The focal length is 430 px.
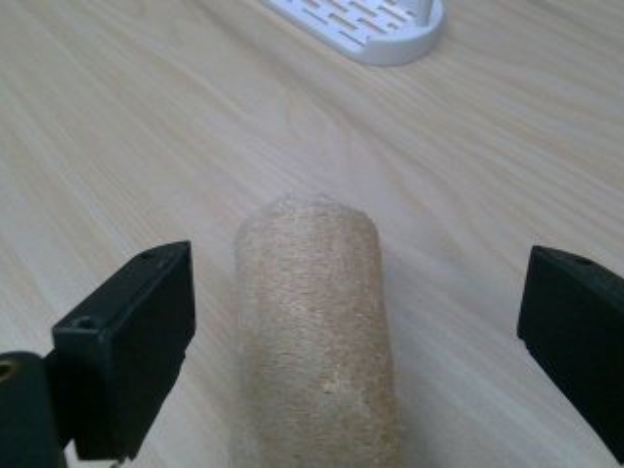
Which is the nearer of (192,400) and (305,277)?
(305,277)

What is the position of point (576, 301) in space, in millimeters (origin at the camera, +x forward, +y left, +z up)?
(78, -49, -13)

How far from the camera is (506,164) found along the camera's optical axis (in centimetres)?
20.1

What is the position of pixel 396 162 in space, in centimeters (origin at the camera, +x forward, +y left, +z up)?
(20.3, -4.1, 3.4)

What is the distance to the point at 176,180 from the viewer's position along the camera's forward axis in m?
0.199

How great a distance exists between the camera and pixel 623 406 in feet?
0.225

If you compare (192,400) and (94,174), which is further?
(94,174)

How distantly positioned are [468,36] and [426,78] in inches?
1.89

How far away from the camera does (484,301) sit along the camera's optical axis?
168mm

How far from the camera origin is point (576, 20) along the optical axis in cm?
25.6

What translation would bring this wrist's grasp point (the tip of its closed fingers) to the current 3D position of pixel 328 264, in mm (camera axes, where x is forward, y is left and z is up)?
(13, 5, -2)

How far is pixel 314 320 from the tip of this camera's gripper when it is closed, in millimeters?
20

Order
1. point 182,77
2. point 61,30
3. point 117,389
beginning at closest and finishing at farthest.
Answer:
1. point 117,389
2. point 182,77
3. point 61,30

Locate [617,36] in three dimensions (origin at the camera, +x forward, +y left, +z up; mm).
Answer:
(248, -181, 118)

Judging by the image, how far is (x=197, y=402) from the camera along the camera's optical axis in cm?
15.0

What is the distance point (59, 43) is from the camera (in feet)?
0.825

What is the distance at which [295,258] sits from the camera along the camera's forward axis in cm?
12.6

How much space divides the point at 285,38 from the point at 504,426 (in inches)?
8.92

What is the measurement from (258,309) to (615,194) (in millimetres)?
174

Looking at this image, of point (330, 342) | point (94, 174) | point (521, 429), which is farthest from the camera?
point (94, 174)

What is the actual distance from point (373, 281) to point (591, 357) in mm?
66

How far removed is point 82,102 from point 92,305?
0.199m

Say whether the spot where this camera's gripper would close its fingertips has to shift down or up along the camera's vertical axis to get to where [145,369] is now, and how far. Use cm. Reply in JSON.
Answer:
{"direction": "down", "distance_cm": 1.7}

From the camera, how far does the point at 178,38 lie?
0.828 ft

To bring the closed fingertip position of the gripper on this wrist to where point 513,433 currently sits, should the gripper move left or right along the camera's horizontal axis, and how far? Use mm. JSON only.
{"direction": "right", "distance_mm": 59}

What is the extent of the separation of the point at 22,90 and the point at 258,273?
0.651 ft

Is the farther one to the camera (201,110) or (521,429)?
(201,110)
